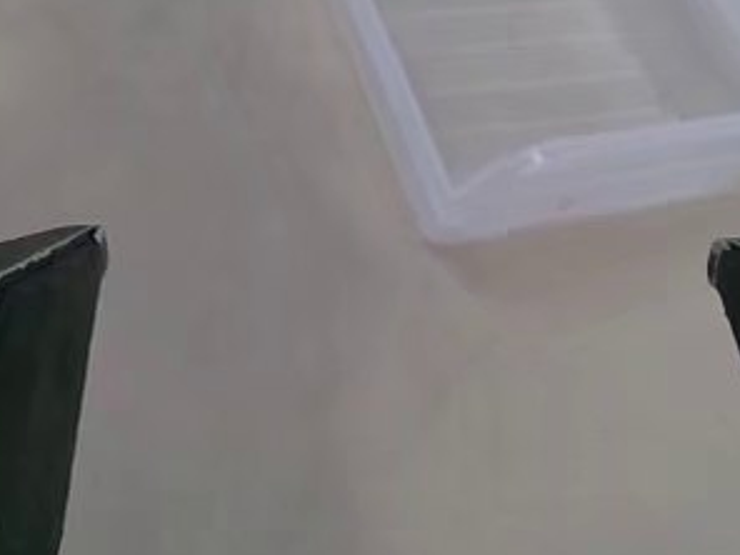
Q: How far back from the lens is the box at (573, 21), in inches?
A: 11.3 inches
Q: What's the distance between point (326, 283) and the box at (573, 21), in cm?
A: 12.2 centimeters
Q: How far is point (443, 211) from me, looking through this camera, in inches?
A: 8.9 inches
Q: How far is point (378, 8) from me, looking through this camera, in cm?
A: 26.6 centimeters
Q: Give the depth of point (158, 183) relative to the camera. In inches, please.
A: 8.8 inches
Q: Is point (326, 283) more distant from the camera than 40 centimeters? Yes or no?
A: No
